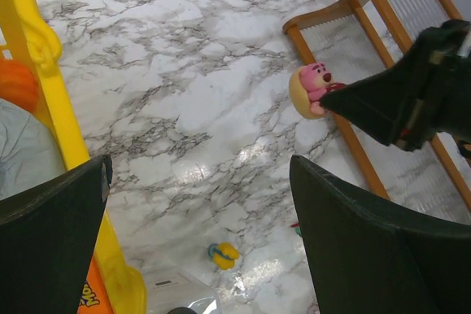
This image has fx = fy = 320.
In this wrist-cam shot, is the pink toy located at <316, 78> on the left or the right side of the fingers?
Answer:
That's right.
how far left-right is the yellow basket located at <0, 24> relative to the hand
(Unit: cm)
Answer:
Should be 21.9 cm to the left.
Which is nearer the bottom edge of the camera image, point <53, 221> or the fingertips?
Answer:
Point <53, 221> is nearer the bottom of the camera image than the fingertips.
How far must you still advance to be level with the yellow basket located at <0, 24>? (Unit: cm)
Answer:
Around 21.3 cm forward.
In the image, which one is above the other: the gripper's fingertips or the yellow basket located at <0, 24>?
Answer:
In the image, the yellow basket located at <0, 24> is above the gripper's fingertips.
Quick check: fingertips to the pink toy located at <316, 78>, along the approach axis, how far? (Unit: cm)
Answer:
The pink toy located at <316, 78>: 16.9 cm.
